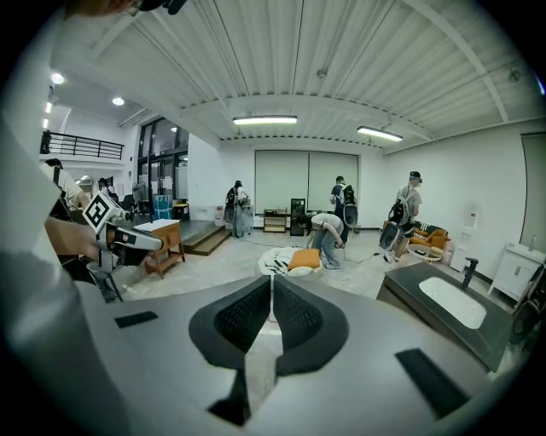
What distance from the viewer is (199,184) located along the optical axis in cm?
401.0

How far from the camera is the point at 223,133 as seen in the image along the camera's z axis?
10.567 feet

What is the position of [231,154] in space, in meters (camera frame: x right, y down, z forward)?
(-1.395, -1.930, 3.846)

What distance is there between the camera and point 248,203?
148.51 inches

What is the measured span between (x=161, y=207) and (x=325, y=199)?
5218 millimetres

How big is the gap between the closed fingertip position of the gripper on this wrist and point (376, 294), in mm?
1989

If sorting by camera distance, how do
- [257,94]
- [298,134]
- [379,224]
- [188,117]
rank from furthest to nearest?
[379,224]
[298,134]
[188,117]
[257,94]

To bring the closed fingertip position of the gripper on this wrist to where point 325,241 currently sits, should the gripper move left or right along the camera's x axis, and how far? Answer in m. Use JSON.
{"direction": "right", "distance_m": 0.812}

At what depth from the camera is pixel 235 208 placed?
10.885 ft

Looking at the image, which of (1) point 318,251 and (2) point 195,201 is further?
(2) point 195,201

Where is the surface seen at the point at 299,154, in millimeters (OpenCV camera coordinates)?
(781, -1938, 3939)

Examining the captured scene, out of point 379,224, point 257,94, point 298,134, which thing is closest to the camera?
point 257,94

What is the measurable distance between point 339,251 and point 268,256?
63.77 inches

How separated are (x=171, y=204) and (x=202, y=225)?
53.17 inches

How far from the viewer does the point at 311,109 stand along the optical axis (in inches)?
83.09

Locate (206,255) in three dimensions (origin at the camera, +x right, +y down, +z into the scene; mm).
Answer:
(-1303, 785, 2256)

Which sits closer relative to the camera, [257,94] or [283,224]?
[257,94]

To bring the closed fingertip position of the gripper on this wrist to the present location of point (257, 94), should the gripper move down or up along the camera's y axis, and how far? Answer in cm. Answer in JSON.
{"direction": "up", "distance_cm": 211.6}

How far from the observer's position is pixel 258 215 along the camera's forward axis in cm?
421.1

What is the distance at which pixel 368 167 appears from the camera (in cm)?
361.7

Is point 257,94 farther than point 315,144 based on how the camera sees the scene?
No

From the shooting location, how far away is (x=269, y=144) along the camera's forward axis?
3.756m

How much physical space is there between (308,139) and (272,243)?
3.322m

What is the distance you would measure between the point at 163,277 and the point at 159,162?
5493mm

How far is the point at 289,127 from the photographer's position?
9.768 feet

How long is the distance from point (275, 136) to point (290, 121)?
5.741 ft

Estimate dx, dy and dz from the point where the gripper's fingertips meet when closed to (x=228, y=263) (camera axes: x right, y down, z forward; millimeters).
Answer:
(-795, 797, 1967)
